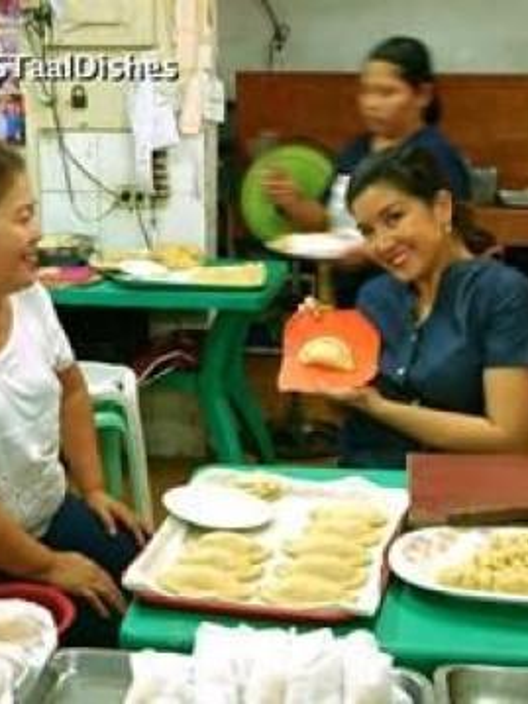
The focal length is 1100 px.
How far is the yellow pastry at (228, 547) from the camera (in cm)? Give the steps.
Edge pixels: (188, 543), (267, 548)
True size ≈ 11.0 cm
Apparent size = √((267 − 188)² + (548 − 543)²) = 79 px
Distance = focal length × true size / apparent size = 1100 × 11.0 / 79 = 153.2 cm
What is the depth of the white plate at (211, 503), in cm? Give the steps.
Edge pixels: (162, 501), (274, 513)
True size ≈ 16.9 cm
Apparent size = √((274 − 162)² + (513 − 501)²) = 113 px
Distance = focal length × true size / apparent size = 1100 × 16.9 / 113 = 164.5 cm
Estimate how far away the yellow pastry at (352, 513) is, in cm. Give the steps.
Edge pixels: (309, 512), (387, 519)
True size ≈ 11.6 cm
Apparent size = √((387 − 309)² + (519 − 512)²) = 78 px
Distance = focal length × true size / apparent size = 1100 × 11.6 / 78 = 163.6 cm
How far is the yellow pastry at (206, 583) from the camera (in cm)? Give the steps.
Edge pixels: (158, 578), (253, 589)
True size ≈ 12.3 cm
Apparent size = √((253 − 158)² + (589 − 578)²) = 96 px
Distance = focal length × true size / apparent size = 1100 × 12.3 / 96 = 140.9 cm
